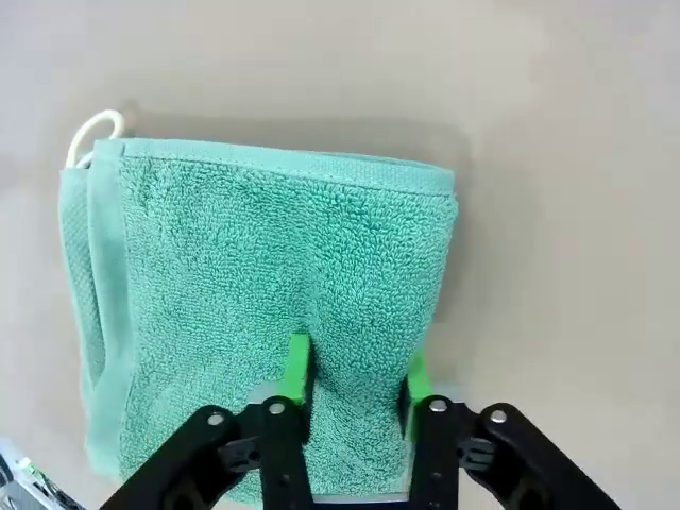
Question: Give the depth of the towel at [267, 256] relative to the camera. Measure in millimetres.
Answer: roughly 131 millimetres

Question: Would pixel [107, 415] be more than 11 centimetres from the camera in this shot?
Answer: yep

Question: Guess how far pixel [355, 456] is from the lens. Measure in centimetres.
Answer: roughly 15 centimetres

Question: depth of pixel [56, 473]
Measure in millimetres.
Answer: roughly 290 millimetres

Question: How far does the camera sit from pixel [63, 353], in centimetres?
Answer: roughly 21 centimetres

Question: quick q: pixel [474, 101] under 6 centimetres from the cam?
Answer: nope

